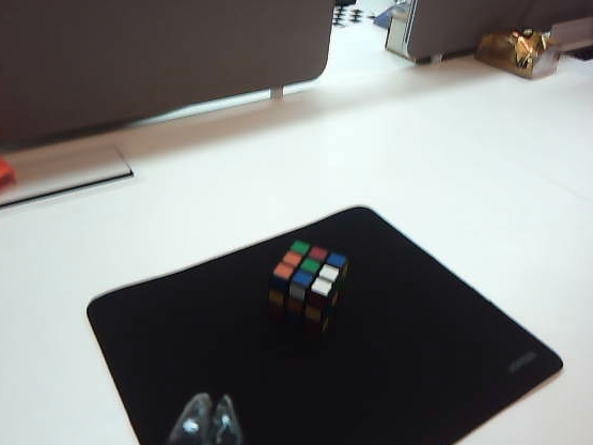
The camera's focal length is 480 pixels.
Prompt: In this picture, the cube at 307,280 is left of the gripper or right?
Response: Right.

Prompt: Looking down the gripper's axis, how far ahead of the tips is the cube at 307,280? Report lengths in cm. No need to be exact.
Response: 29 centimeters.

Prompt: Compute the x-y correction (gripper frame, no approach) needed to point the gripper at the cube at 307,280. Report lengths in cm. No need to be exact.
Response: 5 centimeters to the right; 18 centimeters down.

